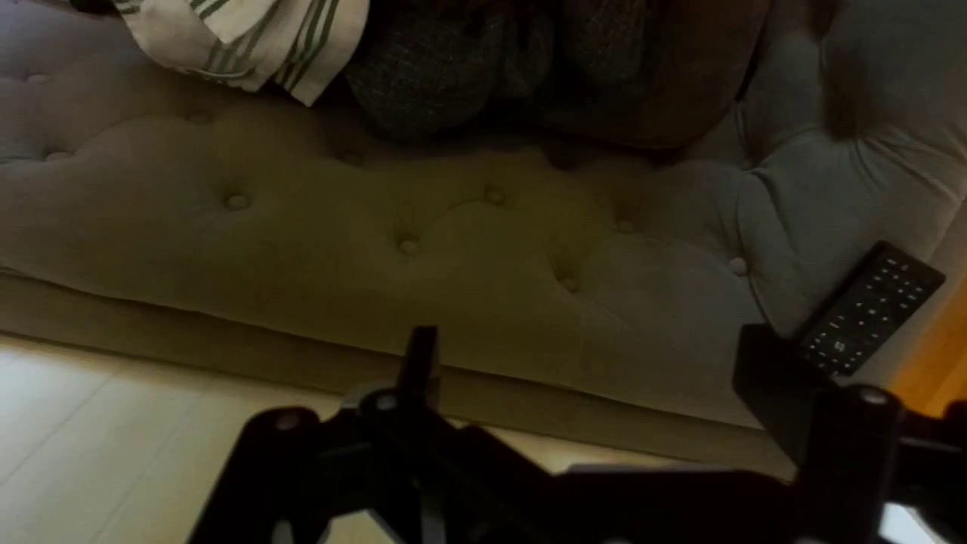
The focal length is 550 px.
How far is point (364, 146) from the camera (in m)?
0.597
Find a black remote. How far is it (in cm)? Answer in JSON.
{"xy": [888, 288], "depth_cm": 44.3}
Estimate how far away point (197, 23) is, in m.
0.492
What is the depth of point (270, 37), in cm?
50.4
